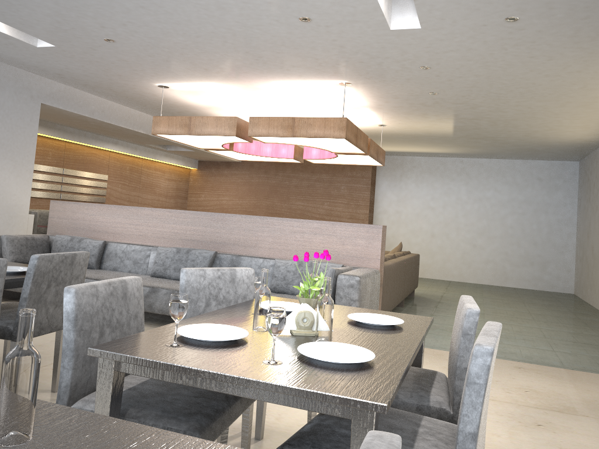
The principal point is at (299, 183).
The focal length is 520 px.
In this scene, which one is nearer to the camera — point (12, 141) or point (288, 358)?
point (288, 358)

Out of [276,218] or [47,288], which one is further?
[276,218]

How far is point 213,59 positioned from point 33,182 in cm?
436

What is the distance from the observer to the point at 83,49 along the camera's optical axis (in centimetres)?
506

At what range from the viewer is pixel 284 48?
4.59 meters

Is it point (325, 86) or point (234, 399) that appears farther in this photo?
point (325, 86)

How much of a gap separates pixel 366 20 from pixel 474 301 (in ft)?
8.37

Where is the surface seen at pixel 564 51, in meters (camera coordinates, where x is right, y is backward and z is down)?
(2.12, -4.12, -1.06)

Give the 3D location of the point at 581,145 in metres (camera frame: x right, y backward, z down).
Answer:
(4.44, -8.14, -0.61)

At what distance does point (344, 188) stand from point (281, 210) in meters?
1.47

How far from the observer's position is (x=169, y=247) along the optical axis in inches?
198

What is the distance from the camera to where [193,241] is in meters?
5.20

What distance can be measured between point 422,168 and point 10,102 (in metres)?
7.66

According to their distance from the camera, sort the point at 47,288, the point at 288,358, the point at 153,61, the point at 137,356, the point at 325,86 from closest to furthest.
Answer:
the point at 137,356 < the point at 288,358 < the point at 47,288 < the point at 153,61 < the point at 325,86

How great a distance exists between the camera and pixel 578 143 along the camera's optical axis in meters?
8.01

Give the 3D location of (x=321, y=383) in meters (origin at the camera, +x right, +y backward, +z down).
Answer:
(0.05, -1.19, 0.46)

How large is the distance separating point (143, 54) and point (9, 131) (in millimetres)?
2066

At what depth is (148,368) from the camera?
4.32 feet

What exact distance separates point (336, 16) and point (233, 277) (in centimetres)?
225

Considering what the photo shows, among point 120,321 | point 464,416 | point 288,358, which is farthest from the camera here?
point 120,321

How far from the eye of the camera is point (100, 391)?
1340 mm

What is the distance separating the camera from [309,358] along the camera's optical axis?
1402 millimetres

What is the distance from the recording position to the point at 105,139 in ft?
29.5
